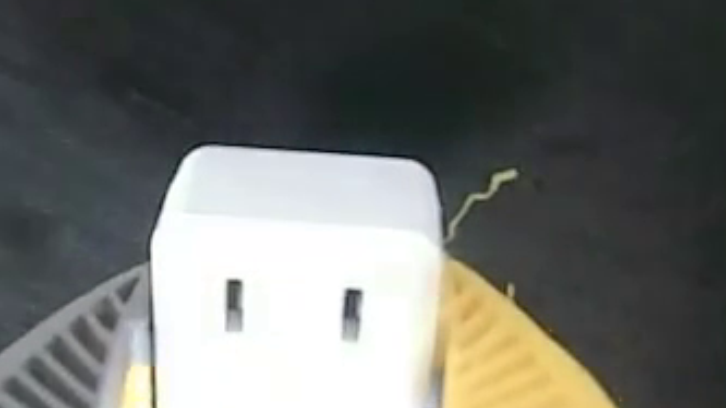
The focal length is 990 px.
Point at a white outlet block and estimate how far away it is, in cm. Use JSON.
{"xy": [297, 265], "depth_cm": 10.9}
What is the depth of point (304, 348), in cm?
11.3
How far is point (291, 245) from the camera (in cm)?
10.8
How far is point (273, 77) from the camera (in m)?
0.137
